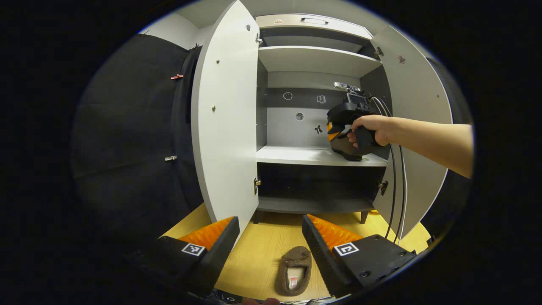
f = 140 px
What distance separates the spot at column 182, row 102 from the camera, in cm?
81.5 centimeters.
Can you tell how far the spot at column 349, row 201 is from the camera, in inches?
17.4 inches.
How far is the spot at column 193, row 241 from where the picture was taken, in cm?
7.7 centimeters.
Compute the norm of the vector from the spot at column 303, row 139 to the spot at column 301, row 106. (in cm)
18.7 centimeters.
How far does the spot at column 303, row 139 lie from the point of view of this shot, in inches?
26.1 inches.
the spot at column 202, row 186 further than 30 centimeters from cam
Nope.
